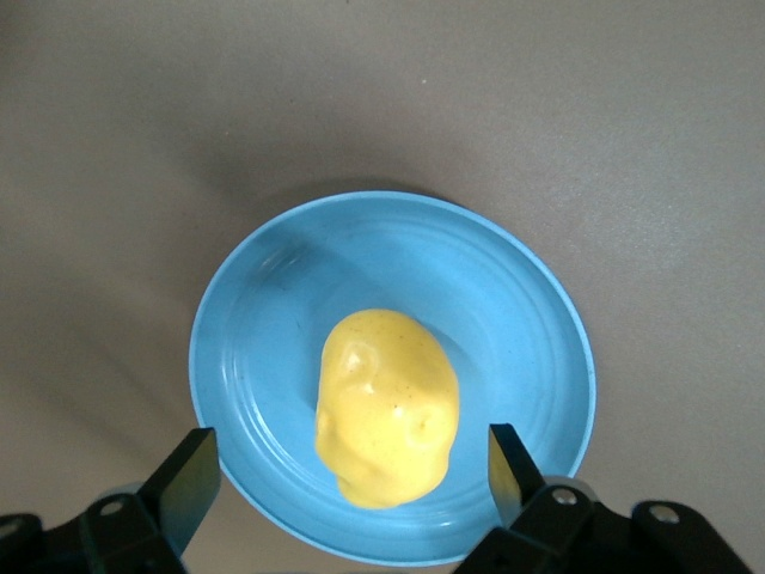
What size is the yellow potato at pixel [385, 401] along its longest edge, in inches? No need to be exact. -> It measures roughly 3 inches.
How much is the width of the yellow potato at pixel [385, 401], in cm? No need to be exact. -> Around 6 centimetres across.
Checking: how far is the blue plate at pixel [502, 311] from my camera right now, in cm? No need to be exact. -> About 22 centimetres.
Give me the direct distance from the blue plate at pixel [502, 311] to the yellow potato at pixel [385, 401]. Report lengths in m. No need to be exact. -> Close to 0.07 metres.
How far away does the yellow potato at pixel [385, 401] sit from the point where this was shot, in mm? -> The yellow potato at pixel [385, 401] sits about 190 millimetres away.
